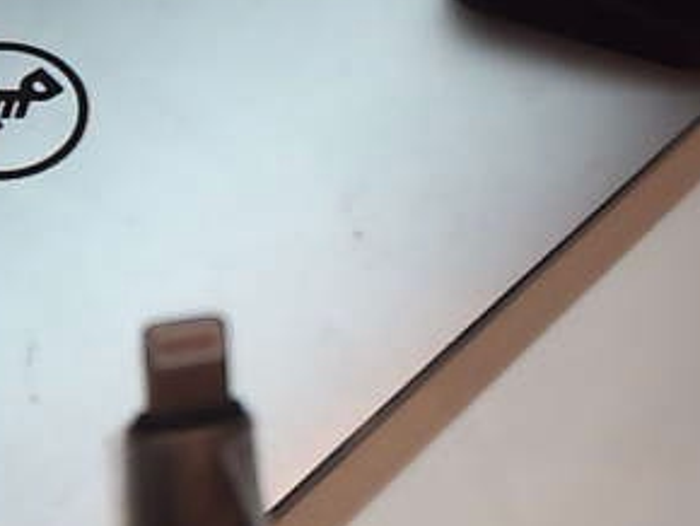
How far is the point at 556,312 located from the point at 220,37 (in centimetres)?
11.0

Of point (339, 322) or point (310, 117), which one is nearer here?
point (339, 322)

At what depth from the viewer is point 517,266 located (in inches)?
10.21

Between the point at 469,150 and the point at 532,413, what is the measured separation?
0.219 ft

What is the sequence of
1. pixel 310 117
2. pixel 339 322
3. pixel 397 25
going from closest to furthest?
pixel 339 322, pixel 310 117, pixel 397 25

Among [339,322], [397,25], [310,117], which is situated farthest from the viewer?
[397,25]

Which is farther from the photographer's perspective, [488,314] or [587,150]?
[587,150]

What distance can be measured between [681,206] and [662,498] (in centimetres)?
8.5

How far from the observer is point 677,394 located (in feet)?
0.89

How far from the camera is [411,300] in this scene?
0.25 meters

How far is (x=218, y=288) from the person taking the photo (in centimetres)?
24.3

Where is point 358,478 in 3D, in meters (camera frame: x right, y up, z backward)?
(0.002, -0.049, -0.246)

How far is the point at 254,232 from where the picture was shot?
0.25 m

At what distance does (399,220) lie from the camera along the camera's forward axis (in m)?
0.26

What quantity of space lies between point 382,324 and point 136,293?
55 mm

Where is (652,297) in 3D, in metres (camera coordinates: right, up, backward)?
(0.078, -0.009, -0.284)

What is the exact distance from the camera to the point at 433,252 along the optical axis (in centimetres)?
25.7

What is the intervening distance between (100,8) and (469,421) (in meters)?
0.14

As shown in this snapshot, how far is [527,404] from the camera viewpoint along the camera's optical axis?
263 mm

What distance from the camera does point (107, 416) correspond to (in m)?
0.22

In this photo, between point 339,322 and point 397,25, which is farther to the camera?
point 397,25

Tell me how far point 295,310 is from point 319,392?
2.0cm

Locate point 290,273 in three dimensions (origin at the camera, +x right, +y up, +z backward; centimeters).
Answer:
(-1.3, -0.2, -24.8)
